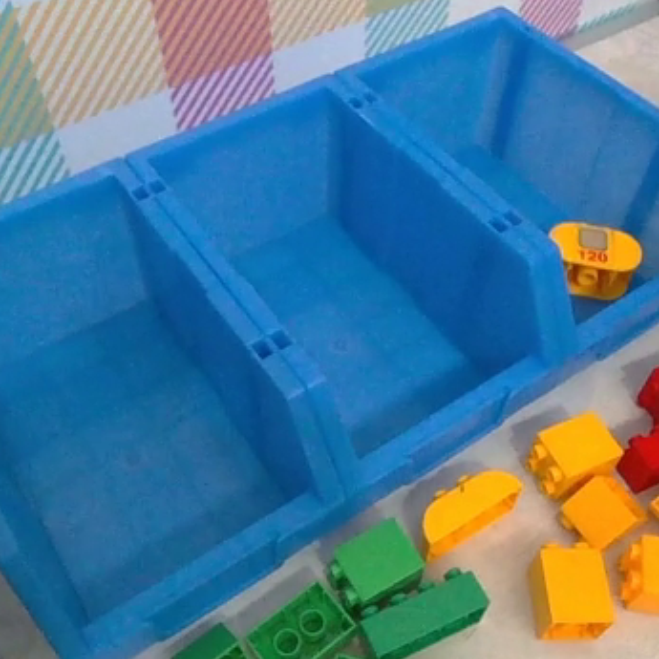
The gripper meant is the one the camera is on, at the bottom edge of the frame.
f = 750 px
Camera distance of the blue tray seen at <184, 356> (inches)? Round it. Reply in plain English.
The depth is 20 in.
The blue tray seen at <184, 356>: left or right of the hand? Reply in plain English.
Hmm, left.
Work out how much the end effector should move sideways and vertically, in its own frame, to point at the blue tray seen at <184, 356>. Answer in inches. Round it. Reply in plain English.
Shift 4 in left and 6 in down.
